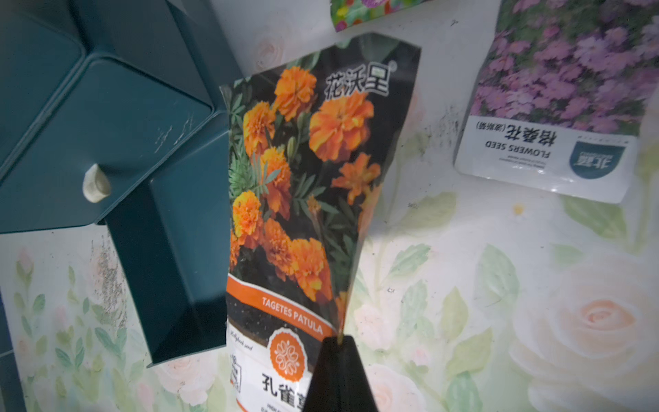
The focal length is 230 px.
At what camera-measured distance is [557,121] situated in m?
0.17

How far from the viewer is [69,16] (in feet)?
0.35

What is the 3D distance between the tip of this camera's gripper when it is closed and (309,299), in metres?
0.02

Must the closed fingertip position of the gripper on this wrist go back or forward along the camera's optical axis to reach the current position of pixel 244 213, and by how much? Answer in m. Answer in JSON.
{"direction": "forward", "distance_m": 0.034}

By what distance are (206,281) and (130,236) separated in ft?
0.31

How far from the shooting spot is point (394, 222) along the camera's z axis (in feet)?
0.72

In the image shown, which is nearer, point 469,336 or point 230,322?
point 230,322

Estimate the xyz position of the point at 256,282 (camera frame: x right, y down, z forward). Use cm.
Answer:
(-3.9, 3.3, 11.9)

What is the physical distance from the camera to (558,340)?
0.612 feet

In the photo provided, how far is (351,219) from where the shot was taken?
0.302 feet

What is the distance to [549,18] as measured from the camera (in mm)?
169

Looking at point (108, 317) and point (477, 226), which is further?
point (108, 317)

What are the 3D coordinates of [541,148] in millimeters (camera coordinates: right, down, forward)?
(157, -46, 174)

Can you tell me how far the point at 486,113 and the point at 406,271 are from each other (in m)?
0.14

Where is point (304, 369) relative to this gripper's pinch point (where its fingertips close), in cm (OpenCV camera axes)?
(-1.3, 1.3, 0.6)

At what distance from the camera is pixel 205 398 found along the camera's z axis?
306 millimetres

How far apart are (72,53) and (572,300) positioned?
348mm

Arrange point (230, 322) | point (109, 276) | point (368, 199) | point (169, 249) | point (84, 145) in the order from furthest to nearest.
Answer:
point (109, 276)
point (169, 249)
point (84, 145)
point (230, 322)
point (368, 199)

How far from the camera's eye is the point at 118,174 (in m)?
0.19

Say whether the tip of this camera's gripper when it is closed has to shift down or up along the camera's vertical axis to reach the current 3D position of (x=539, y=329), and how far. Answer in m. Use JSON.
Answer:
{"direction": "down", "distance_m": 0.038}

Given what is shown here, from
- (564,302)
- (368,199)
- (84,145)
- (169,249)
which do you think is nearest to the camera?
(368,199)

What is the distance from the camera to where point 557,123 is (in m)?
0.17

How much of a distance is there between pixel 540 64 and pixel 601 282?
0.16 m

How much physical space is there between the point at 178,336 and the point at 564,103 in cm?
41.3

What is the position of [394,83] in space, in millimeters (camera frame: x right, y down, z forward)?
(24, -47, 90)

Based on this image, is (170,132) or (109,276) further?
(109,276)

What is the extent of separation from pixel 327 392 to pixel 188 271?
0.30 meters
